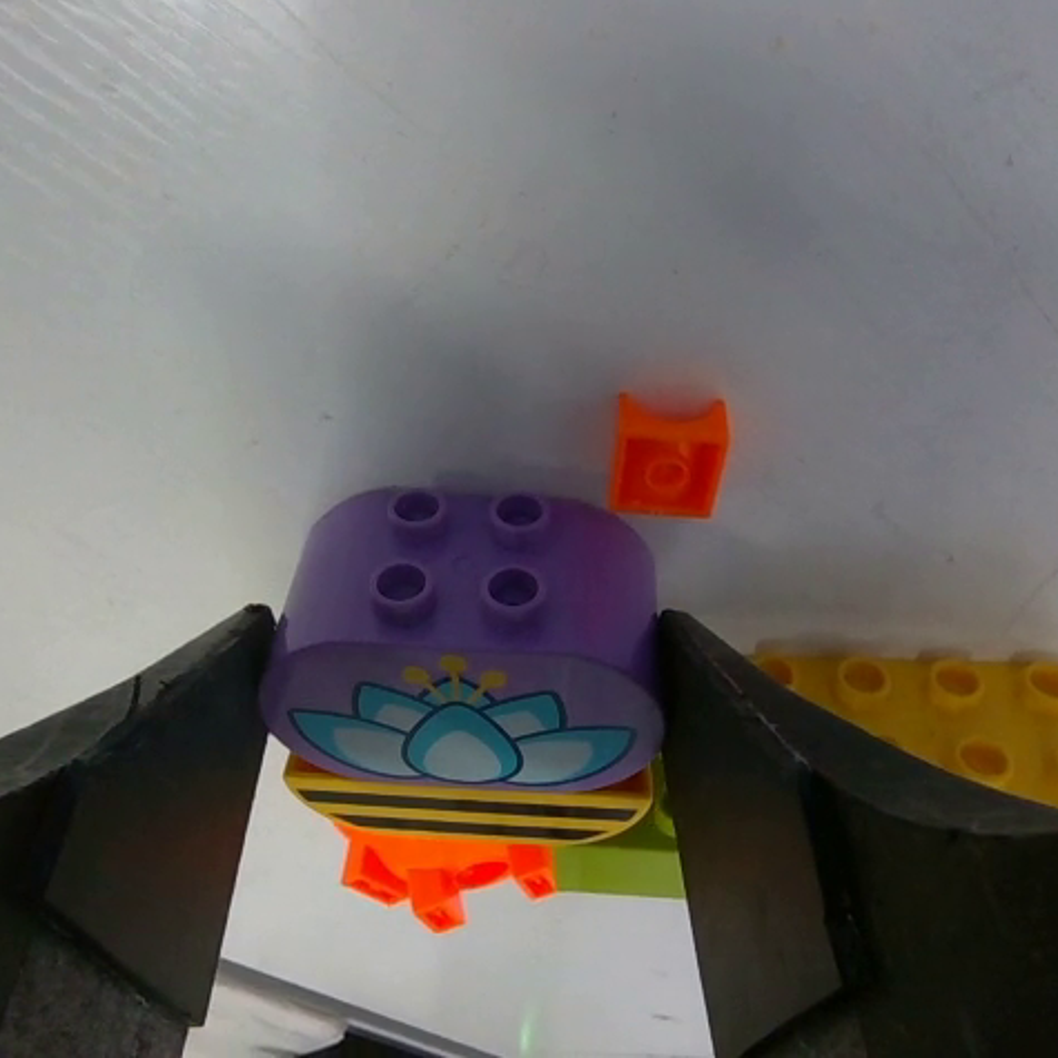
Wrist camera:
With x increasing to the right across the image, is the x-coordinate of the purple brick at pixel (464, 640) greater than that of the yellow-orange brick at pixel (1007, 725)?
Answer:
No
Sweeping the purple brick at pixel (464, 640) farther from the yellow-orange brick at pixel (1007, 725): fingers go on which side of the purple brick at pixel (464, 640), left or right, in the camera view?
Answer:
Right
